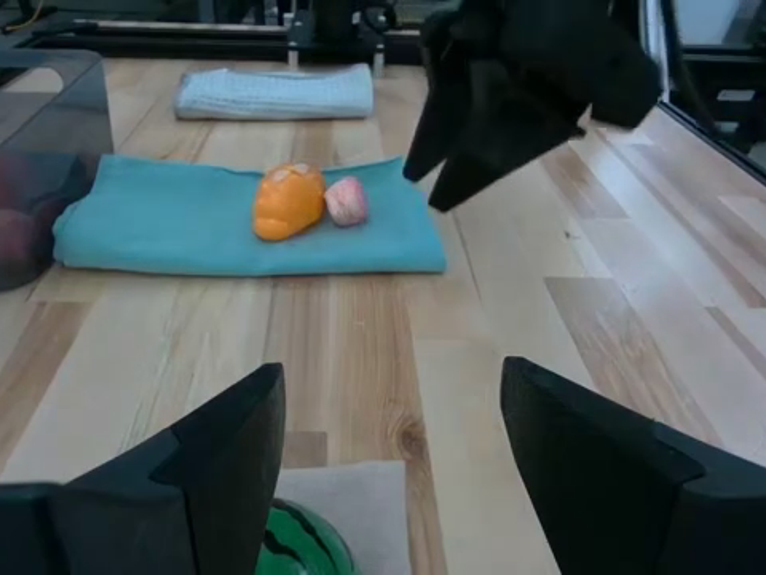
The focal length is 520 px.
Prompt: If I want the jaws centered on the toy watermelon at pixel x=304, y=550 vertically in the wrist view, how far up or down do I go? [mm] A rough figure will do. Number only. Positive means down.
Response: +44

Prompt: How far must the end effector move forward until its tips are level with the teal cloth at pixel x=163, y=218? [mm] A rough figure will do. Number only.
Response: 234

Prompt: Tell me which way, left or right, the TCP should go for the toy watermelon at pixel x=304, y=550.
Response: left

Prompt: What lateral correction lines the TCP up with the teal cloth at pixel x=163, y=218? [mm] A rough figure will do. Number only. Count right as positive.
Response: -128

